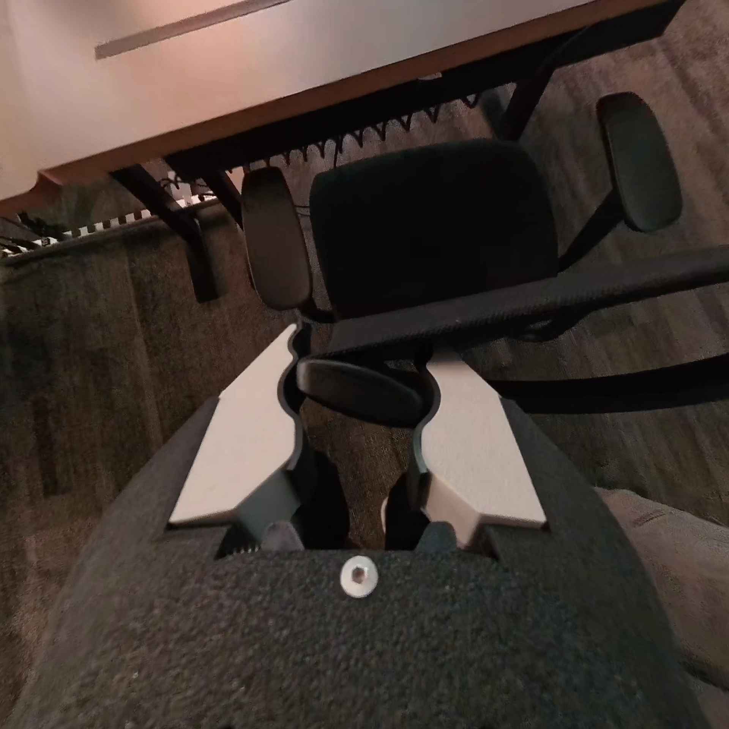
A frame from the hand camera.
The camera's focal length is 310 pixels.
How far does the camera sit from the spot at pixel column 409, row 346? Approx. 10.9 cm.
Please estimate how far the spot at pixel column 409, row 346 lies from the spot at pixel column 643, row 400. Approx. 13.1 cm.
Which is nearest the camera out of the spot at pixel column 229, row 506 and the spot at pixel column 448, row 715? The spot at pixel column 448, row 715.
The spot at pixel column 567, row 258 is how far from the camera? Approx. 68.7 cm.
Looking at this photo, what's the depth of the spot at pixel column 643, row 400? Approx. 15.1 cm.
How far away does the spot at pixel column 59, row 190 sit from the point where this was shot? Approx. 49.9 cm.
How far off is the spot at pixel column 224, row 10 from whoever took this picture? Approx. 45.6 cm.
